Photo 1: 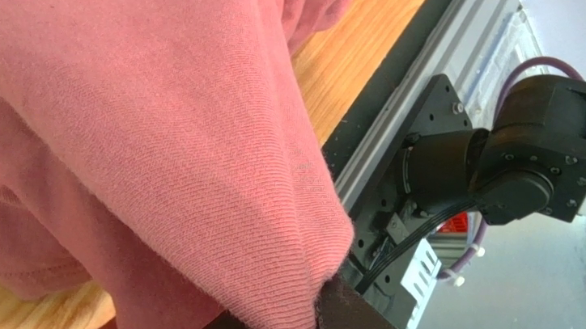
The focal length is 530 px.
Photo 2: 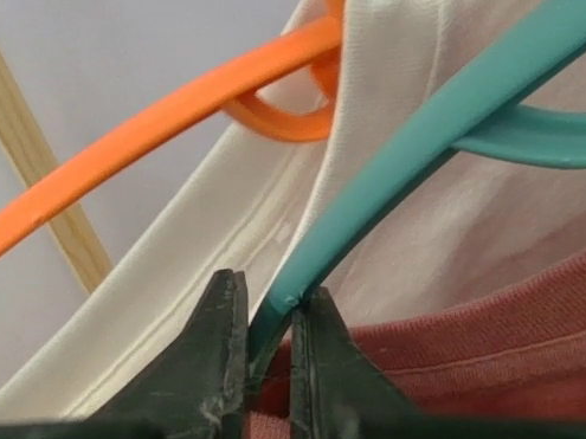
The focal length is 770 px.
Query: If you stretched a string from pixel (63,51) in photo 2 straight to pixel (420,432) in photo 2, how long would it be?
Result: Best guess: 48.1 cm.
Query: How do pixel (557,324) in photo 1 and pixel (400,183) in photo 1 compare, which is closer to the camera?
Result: That's pixel (400,183) in photo 1.
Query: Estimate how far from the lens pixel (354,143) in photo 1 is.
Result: The depth is 39.9 cm.
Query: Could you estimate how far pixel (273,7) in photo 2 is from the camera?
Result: 51.0 cm or so.
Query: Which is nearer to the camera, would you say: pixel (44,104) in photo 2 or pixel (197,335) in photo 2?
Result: Looks like pixel (197,335) in photo 2.
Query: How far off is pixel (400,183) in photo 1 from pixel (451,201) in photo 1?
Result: That's roughly 4.1 cm.
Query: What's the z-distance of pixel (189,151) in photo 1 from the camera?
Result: I'd say 10.6 cm.
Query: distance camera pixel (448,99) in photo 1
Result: That's 46.6 cm.
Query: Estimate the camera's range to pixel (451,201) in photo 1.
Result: 38.3 cm, roughly.
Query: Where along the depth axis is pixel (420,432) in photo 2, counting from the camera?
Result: Close to 3.5 cm.
